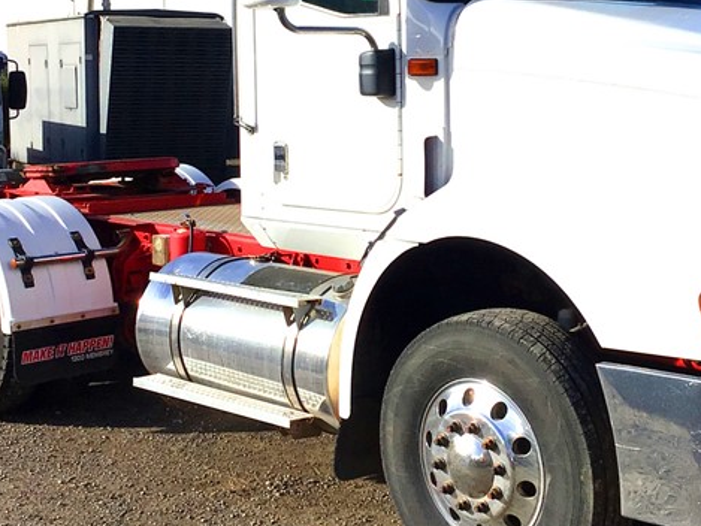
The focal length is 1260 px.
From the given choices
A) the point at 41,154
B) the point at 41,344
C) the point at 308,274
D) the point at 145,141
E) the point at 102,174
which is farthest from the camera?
the point at 41,154

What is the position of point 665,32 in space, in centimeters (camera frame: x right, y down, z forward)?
(109, -80, 426)

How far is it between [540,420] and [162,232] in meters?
3.10

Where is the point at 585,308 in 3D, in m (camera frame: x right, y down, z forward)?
(0.74, 0.14, 3.93)

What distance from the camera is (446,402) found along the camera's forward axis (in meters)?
4.41

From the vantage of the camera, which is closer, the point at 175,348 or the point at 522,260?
the point at 522,260

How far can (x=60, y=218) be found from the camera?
6.86m

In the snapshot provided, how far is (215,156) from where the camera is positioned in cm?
1472

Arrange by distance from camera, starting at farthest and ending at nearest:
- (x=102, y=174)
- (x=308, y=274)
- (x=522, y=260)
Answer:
(x=102, y=174), (x=308, y=274), (x=522, y=260)

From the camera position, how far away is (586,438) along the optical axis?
12.9 feet

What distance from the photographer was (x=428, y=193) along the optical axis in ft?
15.7

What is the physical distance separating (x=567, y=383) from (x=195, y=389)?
2.22 m

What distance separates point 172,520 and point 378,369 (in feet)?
3.80

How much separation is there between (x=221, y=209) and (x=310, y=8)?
2.43 metres

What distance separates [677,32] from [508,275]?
1.10m

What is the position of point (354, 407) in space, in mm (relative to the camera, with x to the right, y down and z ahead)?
(19, 540, 4801)

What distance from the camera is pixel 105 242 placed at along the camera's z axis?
23.6 ft

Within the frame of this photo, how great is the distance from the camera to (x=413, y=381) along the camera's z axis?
449 cm

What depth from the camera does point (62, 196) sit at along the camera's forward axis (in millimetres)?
7812

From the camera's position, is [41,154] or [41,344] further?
[41,154]

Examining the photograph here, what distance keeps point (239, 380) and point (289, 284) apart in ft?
1.51

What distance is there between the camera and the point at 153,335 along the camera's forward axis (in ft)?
19.5
